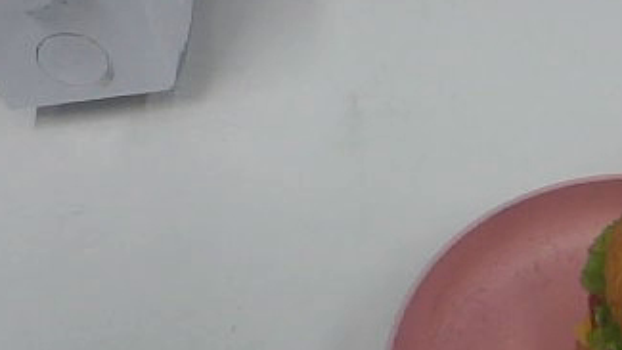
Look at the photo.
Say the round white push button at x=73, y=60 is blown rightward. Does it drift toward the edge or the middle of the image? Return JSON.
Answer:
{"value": "the middle"}
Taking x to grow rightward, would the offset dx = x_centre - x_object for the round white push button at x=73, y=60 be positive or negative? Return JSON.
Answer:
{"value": "positive"}
